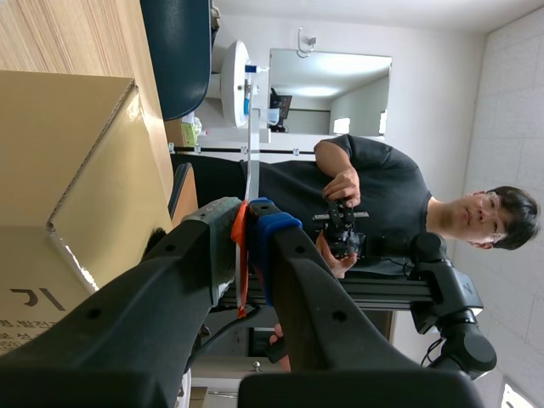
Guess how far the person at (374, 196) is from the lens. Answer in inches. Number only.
42.1
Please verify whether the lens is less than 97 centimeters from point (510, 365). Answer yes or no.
no
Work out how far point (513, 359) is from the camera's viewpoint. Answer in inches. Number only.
84.7
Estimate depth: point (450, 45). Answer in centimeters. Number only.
246.7
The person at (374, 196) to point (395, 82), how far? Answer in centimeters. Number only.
180.9
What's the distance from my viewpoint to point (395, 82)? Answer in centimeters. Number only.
252.2
